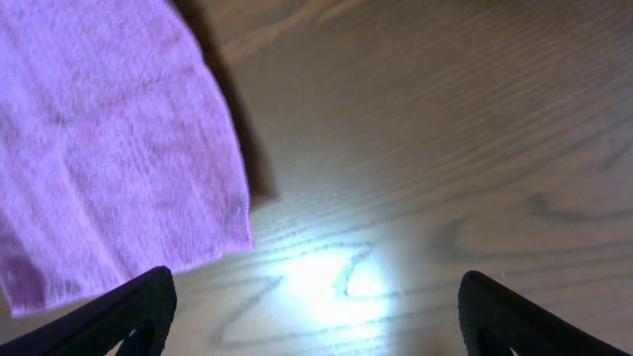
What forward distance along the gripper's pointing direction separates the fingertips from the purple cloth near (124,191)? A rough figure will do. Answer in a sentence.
Only counting the approach direction, the purple cloth near (124,191) is forward of the fingertip plane by 19 cm.

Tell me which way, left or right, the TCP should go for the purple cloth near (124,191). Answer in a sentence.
To line up with the purple cloth near (124,191), the gripper must shift left.

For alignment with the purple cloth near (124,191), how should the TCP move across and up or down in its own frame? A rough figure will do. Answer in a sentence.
The sideways and vertical offset from the gripper's axis to the purple cloth near (124,191) is 17 cm to the left and 6 cm down.

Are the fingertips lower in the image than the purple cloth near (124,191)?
Yes.

